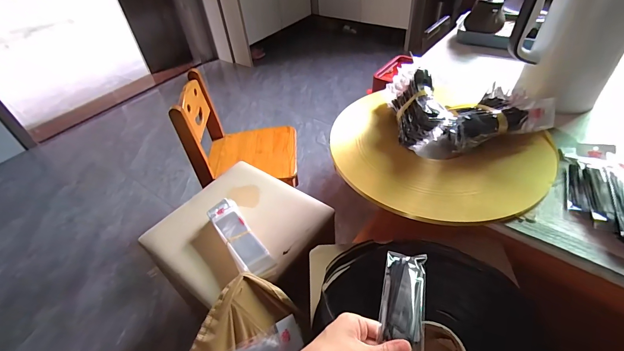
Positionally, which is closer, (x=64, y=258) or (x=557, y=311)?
(x=557, y=311)

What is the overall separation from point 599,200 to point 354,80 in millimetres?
1583

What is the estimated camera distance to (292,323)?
1.551 ft

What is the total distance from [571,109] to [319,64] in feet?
5.709

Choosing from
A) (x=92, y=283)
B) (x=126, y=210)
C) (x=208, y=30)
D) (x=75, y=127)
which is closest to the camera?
(x=92, y=283)

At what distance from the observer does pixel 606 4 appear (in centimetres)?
51.3

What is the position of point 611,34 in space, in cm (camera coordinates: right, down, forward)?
(51.2, -24.1, 53.8)

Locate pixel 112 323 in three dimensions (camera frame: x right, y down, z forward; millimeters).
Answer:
(-579, 430, 918)

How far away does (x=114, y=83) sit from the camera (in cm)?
232.4

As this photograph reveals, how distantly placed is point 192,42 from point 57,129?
1064 mm

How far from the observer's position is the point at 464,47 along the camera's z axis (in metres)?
0.886

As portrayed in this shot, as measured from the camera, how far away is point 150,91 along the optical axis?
222.0cm

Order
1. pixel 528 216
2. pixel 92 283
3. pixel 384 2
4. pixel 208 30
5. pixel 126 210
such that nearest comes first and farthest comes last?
pixel 528 216
pixel 92 283
pixel 126 210
pixel 384 2
pixel 208 30

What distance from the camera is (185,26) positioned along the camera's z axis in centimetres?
225.9

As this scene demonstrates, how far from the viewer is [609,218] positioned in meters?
0.426

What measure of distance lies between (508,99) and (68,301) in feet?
4.266

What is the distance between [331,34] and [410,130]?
2042 mm

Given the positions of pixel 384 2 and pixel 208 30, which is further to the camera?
pixel 208 30

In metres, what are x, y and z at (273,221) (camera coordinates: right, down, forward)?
(-0.090, 0.108, 0.742)

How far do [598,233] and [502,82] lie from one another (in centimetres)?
41.7

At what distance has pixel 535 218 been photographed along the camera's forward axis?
0.456 meters

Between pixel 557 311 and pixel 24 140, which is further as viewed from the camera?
pixel 24 140

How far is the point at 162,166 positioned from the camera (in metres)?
1.477
